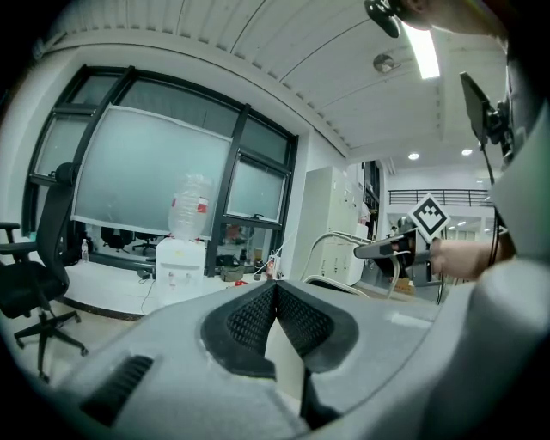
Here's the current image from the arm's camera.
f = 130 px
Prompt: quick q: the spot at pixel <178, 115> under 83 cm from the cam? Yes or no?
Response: No.

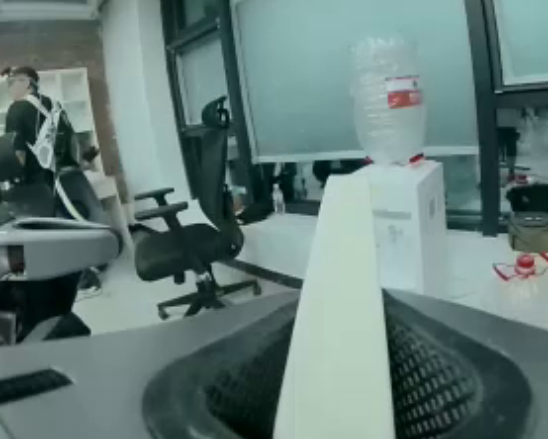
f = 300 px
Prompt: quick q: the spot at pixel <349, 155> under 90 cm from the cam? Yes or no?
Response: No.

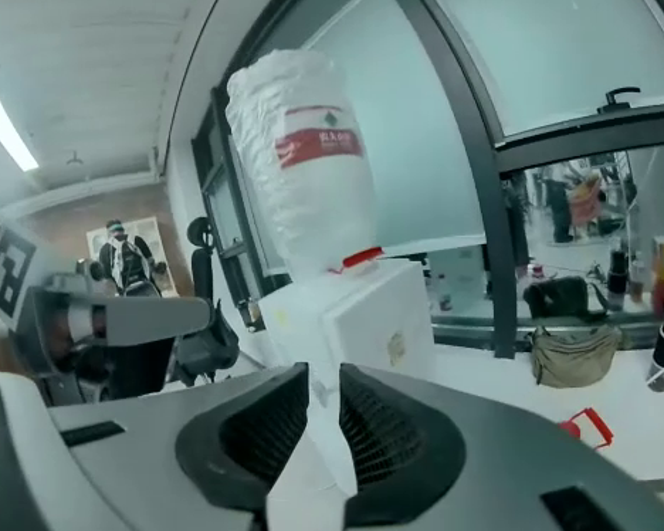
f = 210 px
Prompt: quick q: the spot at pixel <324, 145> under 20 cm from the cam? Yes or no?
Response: No.

